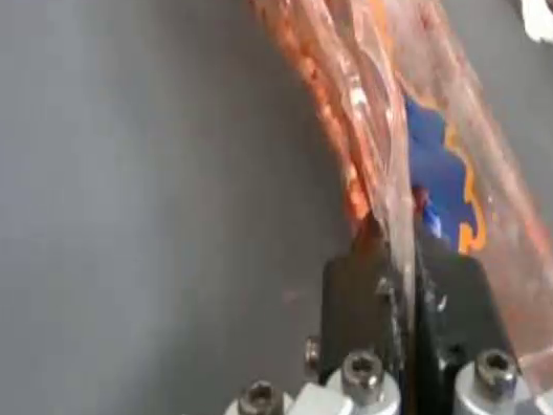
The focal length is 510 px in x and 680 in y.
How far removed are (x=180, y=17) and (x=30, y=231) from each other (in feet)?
0.26

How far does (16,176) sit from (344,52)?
8.9 centimetres

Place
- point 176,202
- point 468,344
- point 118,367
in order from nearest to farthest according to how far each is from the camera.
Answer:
point 468,344, point 118,367, point 176,202

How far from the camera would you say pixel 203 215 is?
0.495 ft

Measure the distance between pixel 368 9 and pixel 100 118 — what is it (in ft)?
0.26

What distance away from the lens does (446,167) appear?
0.15 metres

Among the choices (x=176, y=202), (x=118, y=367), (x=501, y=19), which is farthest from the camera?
(x=501, y=19)

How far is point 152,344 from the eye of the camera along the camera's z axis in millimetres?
129

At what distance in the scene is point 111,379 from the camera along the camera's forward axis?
0.401ft

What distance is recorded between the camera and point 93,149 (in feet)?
0.49

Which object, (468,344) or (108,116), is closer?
(468,344)

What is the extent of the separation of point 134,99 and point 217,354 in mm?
67

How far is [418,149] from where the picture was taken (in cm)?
15.2

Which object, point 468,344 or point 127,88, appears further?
point 127,88

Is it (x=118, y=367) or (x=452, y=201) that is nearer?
(x=118, y=367)

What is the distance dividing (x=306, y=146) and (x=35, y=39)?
0.278ft

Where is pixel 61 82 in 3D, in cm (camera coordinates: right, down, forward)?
(-6.1, -2.7, 15.8)

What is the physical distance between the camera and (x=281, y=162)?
0.17 m

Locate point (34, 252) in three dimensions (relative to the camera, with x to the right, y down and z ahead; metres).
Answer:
(-0.058, 0.008, 0.132)

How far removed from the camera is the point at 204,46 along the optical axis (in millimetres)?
184

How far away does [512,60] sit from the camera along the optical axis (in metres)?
0.25

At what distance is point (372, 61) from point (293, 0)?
3.4 centimetres

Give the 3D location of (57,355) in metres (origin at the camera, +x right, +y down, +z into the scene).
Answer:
(-0.049, 0.025, 0.121)
